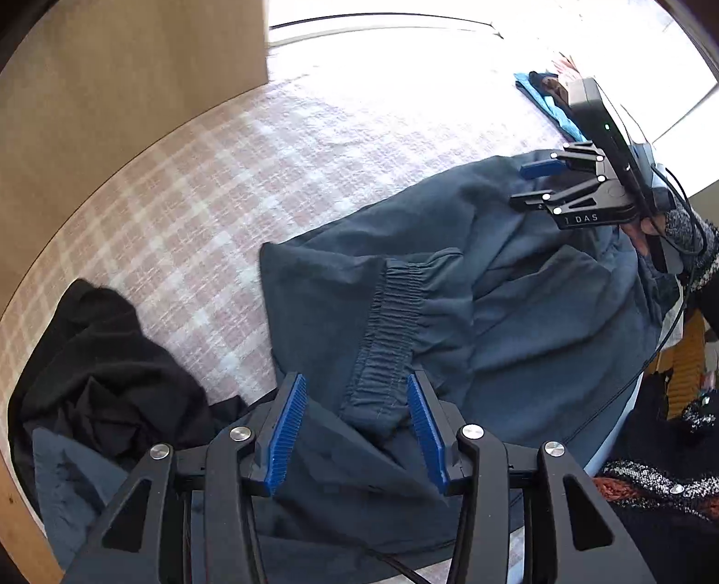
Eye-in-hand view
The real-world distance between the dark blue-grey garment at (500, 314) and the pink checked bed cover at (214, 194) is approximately 0.260m.
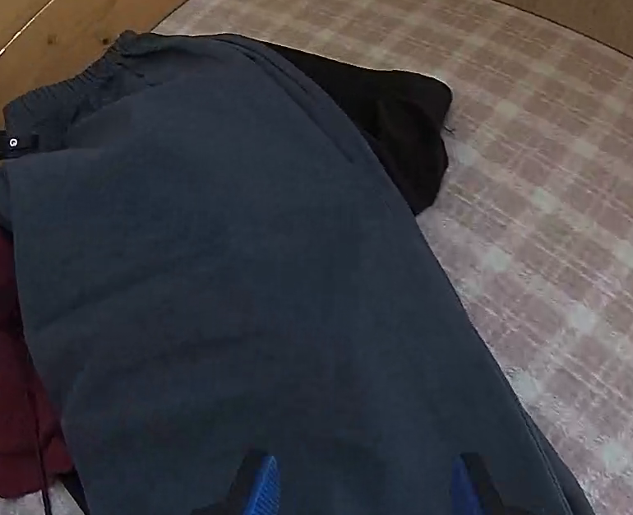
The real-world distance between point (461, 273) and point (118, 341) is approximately 0.158m.
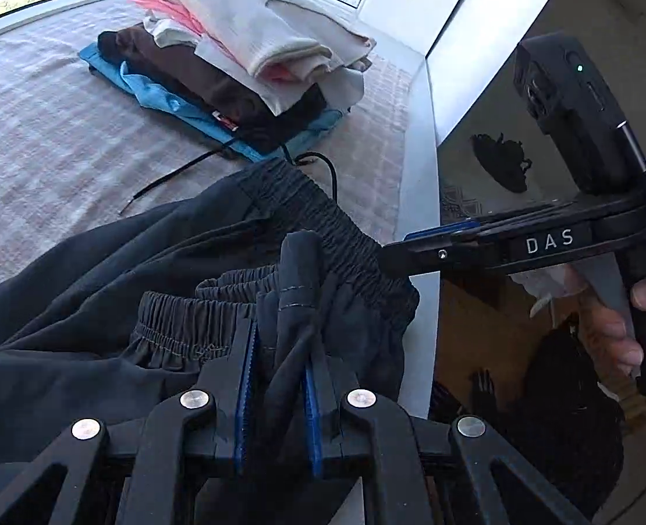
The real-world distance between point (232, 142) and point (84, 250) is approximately 0.207m.
